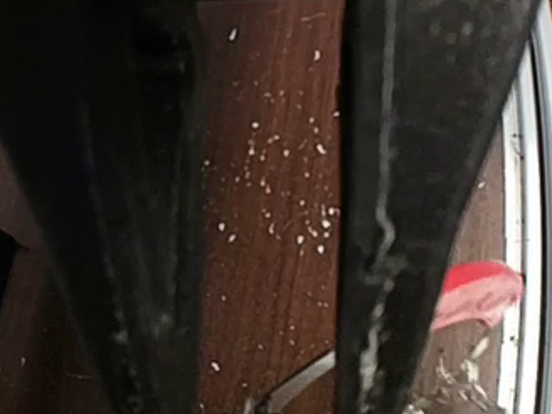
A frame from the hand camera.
which of the spot at [169, 302] and the spot at [234, 115] does the camera see from farther away
The spot at [234, 115].

What's the range from the camera to the spot at [241, 101]?
14.3 inches.

Tell me the distance from the viewpoint to the spot at [473, 401].
10.7 inches.

What's the depth of the spot at [228, 216] in this frame?
13.3 inches.

What's the depth of the spot at [71, 145] in this frame?
2.0 inches.

Based on this photo, what's the distance between the spot at [228, 216] and the spot at [310, 209]?
2.0 inches.

